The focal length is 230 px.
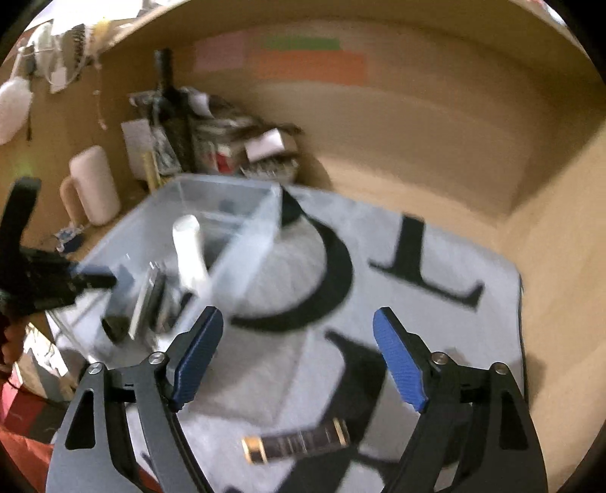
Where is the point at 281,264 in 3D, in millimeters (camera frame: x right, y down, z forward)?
(-19, 16, 283)

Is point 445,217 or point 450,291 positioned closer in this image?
point 450,291

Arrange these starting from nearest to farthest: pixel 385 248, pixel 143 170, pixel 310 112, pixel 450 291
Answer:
pixel 450 291 → pixel 385 248 → pixel 310 112 → pixel 143 170

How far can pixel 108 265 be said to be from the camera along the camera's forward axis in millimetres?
204

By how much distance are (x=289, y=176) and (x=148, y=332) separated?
32.8cm

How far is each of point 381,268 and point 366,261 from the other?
2.2 centimetres

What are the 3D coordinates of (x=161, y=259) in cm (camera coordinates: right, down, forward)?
(-18.4, 1.0, 28.0)

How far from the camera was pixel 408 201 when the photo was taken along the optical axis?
39.8 centimetres

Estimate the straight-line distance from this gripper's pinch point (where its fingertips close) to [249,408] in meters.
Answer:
0.106

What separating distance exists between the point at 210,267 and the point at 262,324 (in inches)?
4.00

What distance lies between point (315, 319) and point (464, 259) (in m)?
0.244

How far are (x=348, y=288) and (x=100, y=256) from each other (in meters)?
0.286

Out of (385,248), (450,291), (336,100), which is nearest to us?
(450,291)

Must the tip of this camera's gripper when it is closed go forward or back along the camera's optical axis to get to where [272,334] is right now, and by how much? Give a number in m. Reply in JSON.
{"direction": "forward", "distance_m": 0.086}

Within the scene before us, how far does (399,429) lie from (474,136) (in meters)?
0.416

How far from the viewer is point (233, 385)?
0.571ft

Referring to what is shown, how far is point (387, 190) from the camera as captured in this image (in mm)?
407

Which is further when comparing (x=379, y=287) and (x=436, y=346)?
(x=379, y=287)

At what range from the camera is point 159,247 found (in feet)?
0.953

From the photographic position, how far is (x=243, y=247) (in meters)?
0.218

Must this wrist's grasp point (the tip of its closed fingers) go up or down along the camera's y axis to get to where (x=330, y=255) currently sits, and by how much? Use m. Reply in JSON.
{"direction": "up", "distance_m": 0.032}

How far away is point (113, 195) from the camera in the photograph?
1.157 ft

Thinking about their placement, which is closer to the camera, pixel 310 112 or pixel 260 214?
pixel 260 214

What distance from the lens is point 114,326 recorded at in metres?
0.179

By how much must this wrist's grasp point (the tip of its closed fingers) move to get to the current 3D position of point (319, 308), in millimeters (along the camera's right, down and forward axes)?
(22, 23, 110)

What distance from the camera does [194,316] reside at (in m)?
0.149

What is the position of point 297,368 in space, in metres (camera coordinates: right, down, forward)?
(0.000, 0.104, 0.190)
